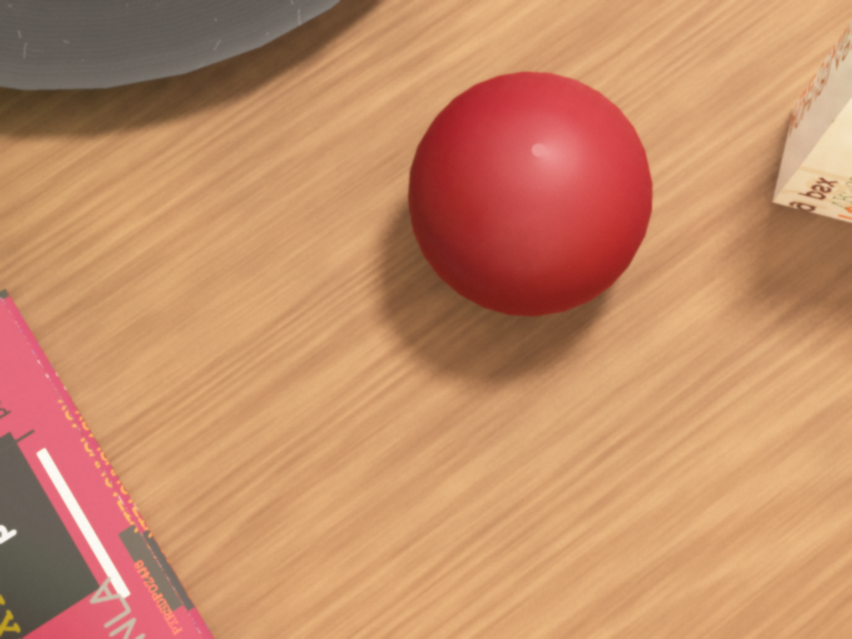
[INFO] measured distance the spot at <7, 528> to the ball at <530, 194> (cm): 14
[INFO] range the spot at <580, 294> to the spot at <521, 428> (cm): 4
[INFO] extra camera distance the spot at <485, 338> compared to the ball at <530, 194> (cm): 5
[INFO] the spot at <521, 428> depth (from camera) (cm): 32
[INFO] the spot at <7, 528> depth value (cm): 30
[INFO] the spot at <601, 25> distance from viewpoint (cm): 34
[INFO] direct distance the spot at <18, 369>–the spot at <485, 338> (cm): 11
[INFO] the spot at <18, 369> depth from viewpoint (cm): 31
